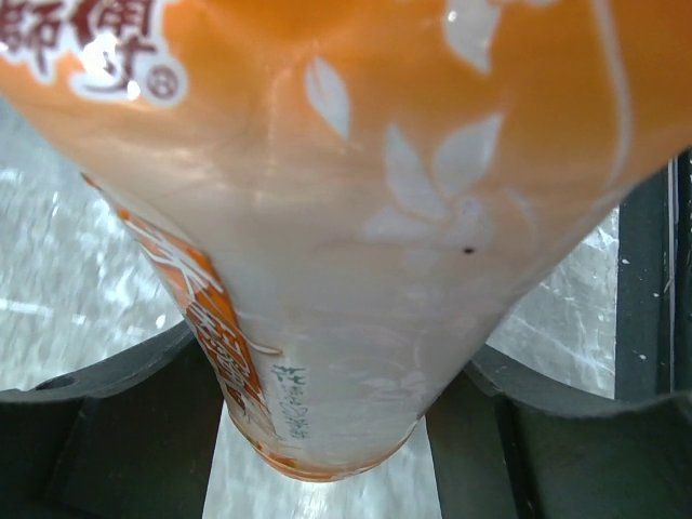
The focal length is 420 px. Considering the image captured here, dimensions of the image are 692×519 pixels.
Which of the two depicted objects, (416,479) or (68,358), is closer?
(416,479)

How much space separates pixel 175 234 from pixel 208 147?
1.4 cm

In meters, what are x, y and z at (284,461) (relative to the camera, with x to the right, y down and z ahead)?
(-0.017, 0.055, 0.117)

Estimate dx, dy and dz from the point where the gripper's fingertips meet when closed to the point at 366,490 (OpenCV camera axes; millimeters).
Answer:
(17, 98, 65)

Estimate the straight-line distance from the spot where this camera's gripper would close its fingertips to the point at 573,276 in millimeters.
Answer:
156

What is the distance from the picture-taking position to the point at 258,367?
0.083 metres

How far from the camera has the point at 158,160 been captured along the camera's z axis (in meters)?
0.045

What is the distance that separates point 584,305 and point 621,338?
2.5cm

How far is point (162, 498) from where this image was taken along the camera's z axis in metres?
0.090

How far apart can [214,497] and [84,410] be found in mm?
193

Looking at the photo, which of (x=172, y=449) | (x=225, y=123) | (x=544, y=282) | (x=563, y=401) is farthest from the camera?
(x=544, y=282)

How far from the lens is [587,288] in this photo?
0.751 feet

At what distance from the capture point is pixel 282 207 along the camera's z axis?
0.159 ft

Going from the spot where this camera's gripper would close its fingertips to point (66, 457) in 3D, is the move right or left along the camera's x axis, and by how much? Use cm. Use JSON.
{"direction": "left", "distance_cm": 3.3}

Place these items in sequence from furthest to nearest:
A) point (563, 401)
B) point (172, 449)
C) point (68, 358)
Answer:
point (68, 358)
point (172, 449)
point (563, 401)

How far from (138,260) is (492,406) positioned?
256mm

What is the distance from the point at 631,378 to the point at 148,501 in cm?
23.0

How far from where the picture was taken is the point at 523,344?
22.5cm

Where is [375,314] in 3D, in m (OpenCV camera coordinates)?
(0.005, 0.008, 0.065)

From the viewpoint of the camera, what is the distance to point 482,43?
0.042 metres

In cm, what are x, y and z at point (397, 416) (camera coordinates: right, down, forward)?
(1.3, 3.8, 10.5)

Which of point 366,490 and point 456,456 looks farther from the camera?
point 366,490

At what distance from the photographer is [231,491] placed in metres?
0.222

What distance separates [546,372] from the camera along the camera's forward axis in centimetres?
21.9

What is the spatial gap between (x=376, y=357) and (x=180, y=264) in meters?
0.038

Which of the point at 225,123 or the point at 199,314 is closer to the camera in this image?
the point at 225,123

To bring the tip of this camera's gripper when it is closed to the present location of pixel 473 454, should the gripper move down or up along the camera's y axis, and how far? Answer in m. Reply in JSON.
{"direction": "down", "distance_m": 0.021}
